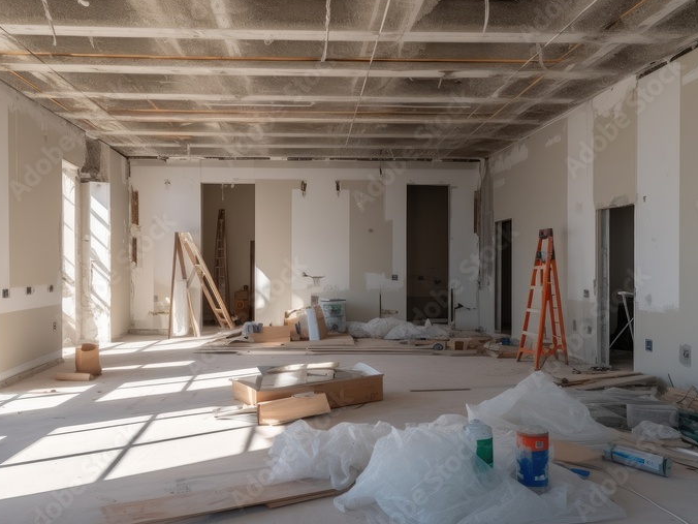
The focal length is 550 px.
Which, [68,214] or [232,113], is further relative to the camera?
[68,214]

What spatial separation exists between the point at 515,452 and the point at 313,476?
1.14 m

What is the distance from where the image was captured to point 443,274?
41.2 ft

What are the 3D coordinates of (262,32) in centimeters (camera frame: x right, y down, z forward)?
(-75, -199, 480)

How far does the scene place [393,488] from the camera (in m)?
2.72

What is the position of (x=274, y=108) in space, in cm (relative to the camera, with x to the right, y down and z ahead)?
(-98, -200, 719)

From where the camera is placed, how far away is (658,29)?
15.9 feet

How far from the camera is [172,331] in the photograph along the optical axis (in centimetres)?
982

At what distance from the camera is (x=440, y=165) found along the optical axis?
10828 mm

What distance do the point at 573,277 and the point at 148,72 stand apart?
5739 millimetres

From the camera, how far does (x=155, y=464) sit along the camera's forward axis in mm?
3539

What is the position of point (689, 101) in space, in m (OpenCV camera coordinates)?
(3.12, -1.47, 5.12)

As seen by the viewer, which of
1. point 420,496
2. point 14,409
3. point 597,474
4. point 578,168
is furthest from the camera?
point 578,168

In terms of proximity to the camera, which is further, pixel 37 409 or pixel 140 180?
pixel 140 180

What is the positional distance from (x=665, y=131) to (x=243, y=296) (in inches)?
342

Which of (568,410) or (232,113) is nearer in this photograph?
(568,410)

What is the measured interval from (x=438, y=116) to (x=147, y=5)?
4.26 metres

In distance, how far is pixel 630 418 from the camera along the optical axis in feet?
14.1

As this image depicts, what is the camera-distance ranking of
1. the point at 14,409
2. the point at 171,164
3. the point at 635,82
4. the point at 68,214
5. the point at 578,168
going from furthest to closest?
the point at 171,164
the point at 68,214
the point at 578,168
the point at 635,82
the point at 14,409

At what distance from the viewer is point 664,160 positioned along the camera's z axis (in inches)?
216

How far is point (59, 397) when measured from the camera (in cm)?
536

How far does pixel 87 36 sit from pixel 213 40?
1.11 meters

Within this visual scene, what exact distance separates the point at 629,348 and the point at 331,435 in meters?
6.49
